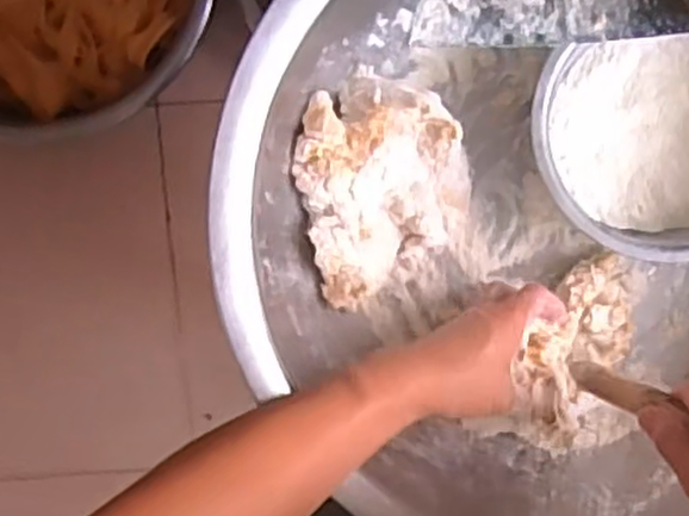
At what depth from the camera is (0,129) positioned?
1.371 meters

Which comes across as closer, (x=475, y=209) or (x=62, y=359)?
(x=475, y=209)

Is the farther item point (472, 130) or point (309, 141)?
point (472, 130)

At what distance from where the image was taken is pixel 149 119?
132.6 centimetres

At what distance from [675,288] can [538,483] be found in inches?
7.57

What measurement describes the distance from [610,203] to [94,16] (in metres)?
0.859

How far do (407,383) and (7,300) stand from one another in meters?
1.170

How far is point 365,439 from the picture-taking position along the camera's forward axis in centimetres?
49.8

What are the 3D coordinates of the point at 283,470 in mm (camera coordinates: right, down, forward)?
(-31, 111, 451)

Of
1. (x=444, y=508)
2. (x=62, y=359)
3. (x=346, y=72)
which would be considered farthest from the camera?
(x=62, y=359)

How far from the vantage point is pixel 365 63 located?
2.062ft

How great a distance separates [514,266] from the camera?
0.667 meters

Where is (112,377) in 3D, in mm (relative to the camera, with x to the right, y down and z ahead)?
(-402, 210, 1550)

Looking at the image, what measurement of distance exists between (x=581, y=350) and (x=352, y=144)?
0.228 metres

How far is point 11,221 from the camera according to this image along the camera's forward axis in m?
1.447

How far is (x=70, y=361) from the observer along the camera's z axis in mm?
1552

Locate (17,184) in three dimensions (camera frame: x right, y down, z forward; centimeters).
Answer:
(-51.1, -11.5, 141.6)

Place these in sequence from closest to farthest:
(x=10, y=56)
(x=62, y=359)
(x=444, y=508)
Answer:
(x=444, y=508), (x=10, y=56), (x=62, y=359)

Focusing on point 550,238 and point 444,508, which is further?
point 550,238

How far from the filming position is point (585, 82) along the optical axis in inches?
25.00

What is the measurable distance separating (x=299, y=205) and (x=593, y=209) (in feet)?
0.722

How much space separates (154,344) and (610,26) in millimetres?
1158

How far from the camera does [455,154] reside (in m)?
0.627
